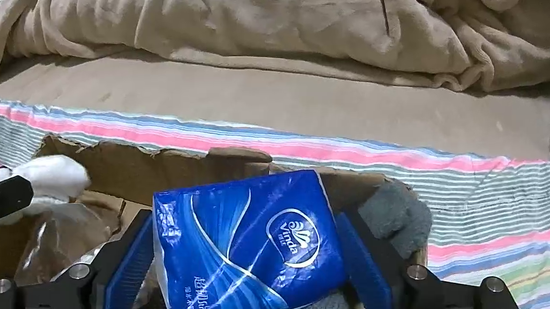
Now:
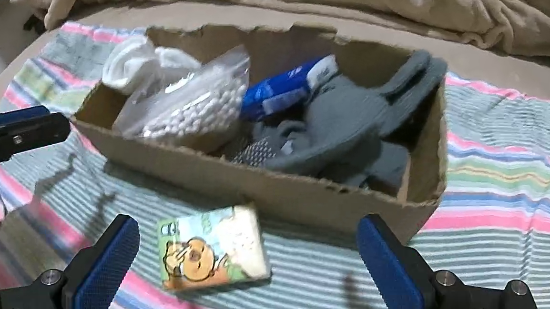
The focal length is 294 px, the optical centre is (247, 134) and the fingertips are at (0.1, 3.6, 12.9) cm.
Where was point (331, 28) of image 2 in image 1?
[261, 155]
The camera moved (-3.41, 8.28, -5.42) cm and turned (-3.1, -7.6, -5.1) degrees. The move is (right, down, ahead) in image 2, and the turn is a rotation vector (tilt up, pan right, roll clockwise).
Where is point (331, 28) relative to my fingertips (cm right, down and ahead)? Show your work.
Same point in image 1: (261, 155)
Lens distortion: too large to triangulate
Depth by eye ≈ 20.3 cm
Right of the camera ≈ 6.2 cm
Down from the camera ≈ -7.9 cm
Offset = (right, down, depth) − fingertips = (6.2, -7.9, 20.3) − (0.1, 3.6, 12.9) = (6.1, -11.5, 7.4) cm
Between the fingers? no
